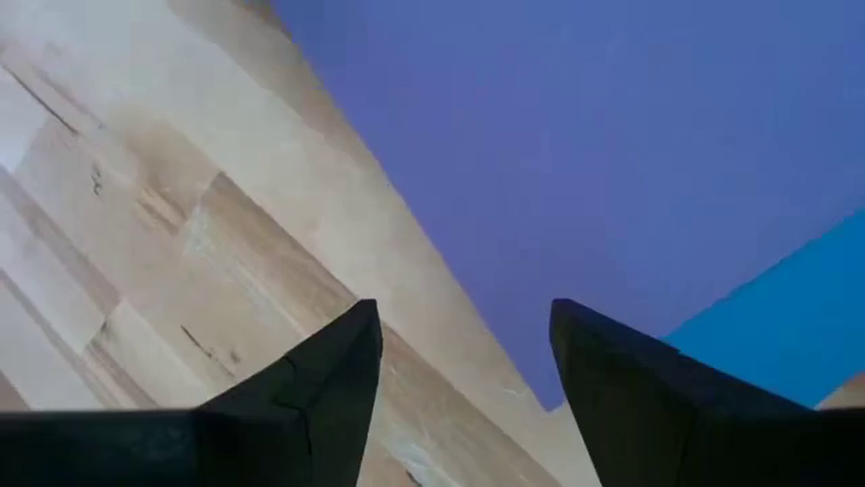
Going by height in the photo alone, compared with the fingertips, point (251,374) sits lower.
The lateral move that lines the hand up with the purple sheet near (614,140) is 6.2 cm right.
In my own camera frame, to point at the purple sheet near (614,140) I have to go up.
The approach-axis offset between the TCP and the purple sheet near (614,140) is 8.4 cm.
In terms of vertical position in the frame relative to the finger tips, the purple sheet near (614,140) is further up.
